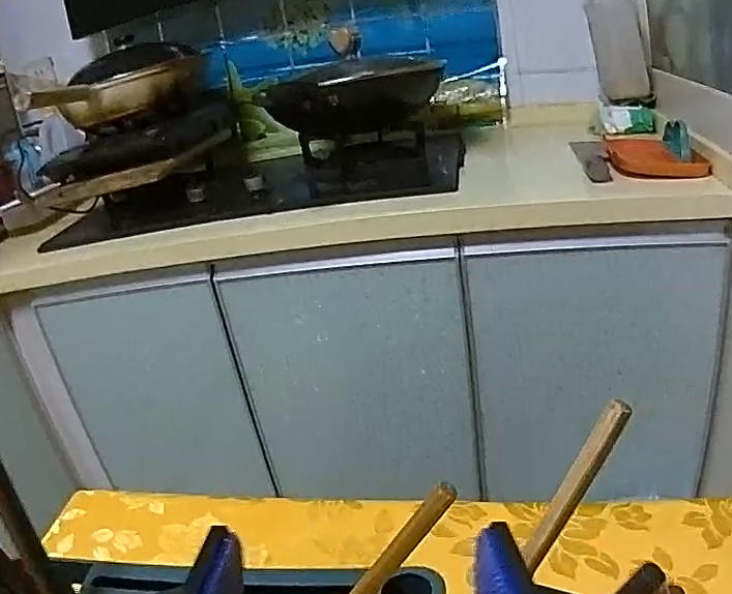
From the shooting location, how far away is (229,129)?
1.29 metres

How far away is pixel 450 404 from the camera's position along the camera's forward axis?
96.0 cm

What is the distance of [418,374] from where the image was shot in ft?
3.10

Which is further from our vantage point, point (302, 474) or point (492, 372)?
point (302, 474)

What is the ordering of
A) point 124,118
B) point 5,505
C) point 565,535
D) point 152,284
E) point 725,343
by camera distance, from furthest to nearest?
point 124,118 > point 152,284 > point 725,343 > point 565,535 > point 5,505

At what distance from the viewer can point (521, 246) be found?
0.84 meters

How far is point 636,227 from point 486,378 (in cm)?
31.4

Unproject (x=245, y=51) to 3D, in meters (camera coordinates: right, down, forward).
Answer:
(-0.261, -0.552, 1.330)

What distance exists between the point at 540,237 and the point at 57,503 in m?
1.02

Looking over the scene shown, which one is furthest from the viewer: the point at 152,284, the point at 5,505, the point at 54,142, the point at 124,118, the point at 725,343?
the point at 54,142

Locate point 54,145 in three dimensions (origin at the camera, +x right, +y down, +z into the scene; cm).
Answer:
(-73.6, -38.4, 137.3)

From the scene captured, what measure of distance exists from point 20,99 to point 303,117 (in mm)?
927

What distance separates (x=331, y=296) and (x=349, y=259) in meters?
0.06

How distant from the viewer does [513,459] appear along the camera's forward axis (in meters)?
0.99

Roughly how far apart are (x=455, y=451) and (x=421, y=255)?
33.6 centimetres

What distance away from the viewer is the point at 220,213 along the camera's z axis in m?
0.98

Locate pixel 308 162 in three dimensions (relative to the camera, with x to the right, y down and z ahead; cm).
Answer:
(-10.6, -24.9, 116.3)

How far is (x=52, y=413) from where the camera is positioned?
1126mm

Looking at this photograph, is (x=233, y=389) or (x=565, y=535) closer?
(x=565, y=535)

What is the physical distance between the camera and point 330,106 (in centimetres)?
94.1

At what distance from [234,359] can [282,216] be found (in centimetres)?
24.3

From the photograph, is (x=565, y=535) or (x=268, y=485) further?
(x=268, y=485)

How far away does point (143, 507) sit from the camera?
1.745 ft
